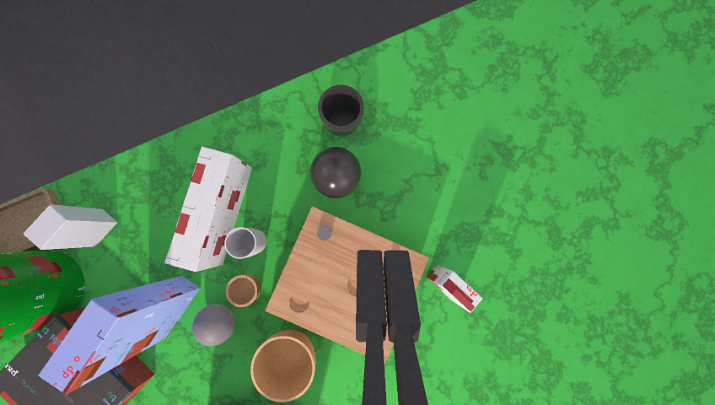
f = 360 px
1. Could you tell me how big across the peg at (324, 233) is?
1.5 cm
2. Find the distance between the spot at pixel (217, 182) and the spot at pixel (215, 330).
15.2 cm
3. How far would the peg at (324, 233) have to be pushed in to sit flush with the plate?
0.6 cm
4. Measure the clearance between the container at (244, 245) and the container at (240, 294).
2.1 cm
